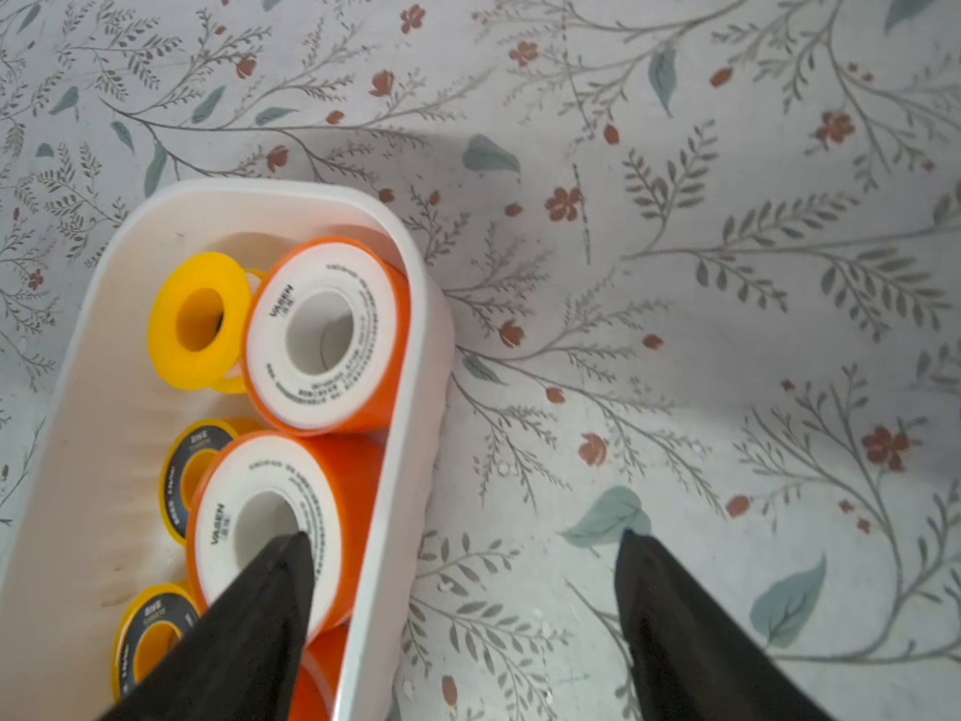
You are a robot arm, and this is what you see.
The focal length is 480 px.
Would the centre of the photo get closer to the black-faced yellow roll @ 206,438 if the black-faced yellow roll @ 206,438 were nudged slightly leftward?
no

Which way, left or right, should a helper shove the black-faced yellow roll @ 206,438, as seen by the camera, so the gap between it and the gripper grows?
left

